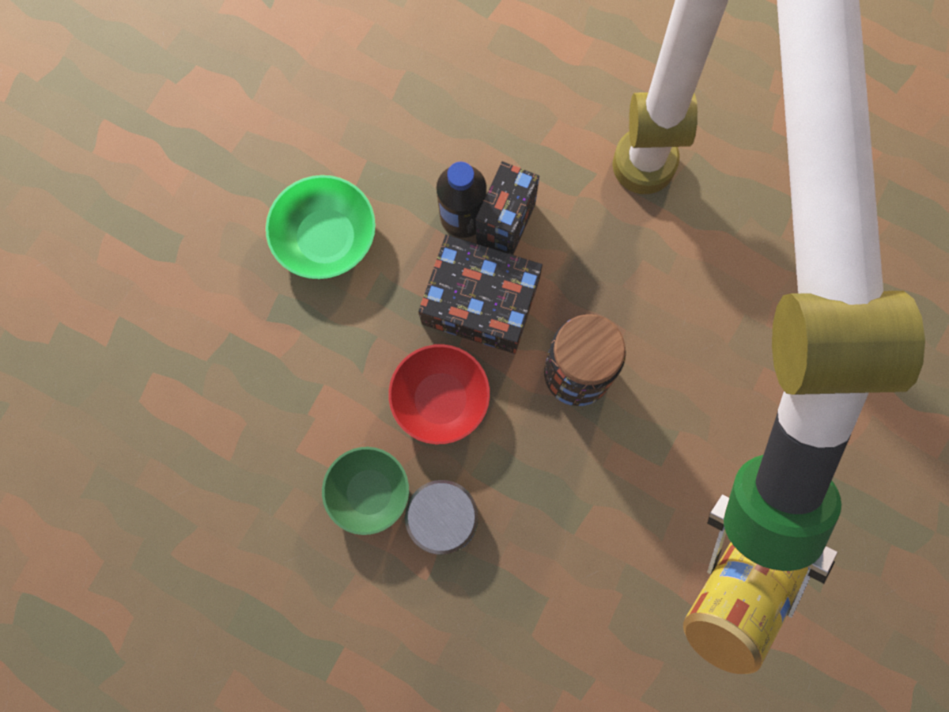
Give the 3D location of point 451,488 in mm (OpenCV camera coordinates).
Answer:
(-27, 154, 1024)

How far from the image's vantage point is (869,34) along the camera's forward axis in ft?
3.89

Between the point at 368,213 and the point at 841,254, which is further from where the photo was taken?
the point at 368,213

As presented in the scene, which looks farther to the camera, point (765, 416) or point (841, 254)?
point (765, 416)

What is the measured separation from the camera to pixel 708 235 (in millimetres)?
1126

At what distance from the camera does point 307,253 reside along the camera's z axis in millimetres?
1122

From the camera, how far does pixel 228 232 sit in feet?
3.72

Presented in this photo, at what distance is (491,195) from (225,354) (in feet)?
1.26

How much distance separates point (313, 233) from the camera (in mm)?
1128

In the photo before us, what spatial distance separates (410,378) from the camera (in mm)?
1076

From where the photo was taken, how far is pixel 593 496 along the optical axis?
105.5 centimetres

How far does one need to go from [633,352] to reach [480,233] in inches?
9.47

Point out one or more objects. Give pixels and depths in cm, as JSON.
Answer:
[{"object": "can", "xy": [441, 516], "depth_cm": 101.7}, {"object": "jar", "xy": [584, 359], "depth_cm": 95.1}]

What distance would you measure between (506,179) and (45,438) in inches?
25.43

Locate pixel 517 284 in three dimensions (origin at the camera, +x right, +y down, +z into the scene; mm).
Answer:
(51, -86, 1050)

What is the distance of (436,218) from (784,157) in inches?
18.21

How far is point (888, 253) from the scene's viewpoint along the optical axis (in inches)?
43.99

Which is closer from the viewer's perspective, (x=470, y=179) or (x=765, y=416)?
(x=470, y=179)
